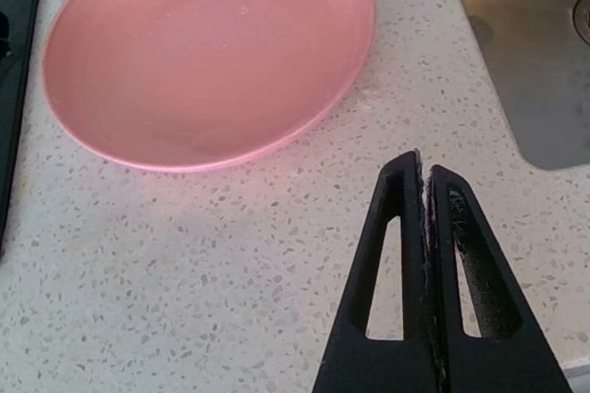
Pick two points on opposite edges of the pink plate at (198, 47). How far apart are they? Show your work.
Actual span ~ 19.9 cm
Edges: (42, 81), (374, 9)
Span in the image = sqrt((374 - 42)**2 + (81 - 9)**2) = 340 px
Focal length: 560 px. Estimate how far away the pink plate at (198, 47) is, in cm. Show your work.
Distance from the camera = focal length * actual span / span in the image = 560 * 19.9 / 340 = 32.8 cm
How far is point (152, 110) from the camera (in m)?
0.34
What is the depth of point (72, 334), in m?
0.27
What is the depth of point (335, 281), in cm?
27.5
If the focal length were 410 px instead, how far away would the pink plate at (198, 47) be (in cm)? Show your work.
Distance from the camera = focal length * actual span / span in the image = 410 * 19.9 / 340 = 24.0 cm
